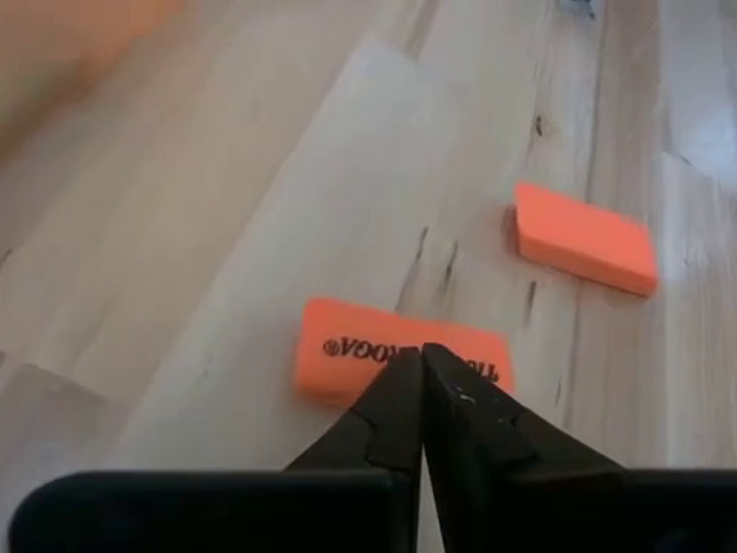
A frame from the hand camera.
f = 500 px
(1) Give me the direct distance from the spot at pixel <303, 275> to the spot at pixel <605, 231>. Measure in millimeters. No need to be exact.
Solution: I get 97 millimeters.
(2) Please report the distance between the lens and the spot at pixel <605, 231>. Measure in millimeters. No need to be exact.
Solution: About 156 millimeters.
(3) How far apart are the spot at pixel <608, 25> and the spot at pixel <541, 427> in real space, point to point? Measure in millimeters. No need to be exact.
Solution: 244 millimeters or so.
